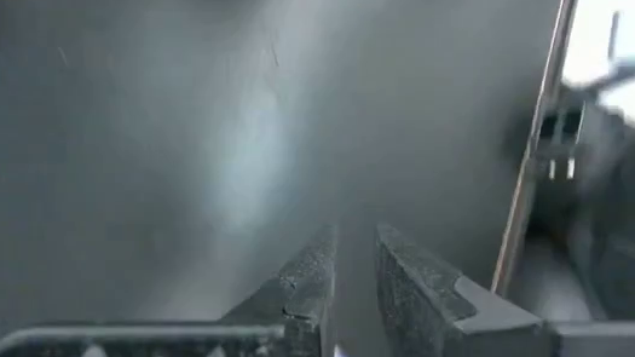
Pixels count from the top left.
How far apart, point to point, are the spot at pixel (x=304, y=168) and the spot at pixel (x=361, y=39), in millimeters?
128 mm.
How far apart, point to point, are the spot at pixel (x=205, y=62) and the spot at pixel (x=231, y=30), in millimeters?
34 mm.
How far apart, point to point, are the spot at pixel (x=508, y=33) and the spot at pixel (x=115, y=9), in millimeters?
366 mm.
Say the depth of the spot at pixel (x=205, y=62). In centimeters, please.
30.1 cm.
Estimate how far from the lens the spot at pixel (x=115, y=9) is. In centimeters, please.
28.3 cm.
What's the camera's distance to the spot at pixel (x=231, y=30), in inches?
12.2 in.
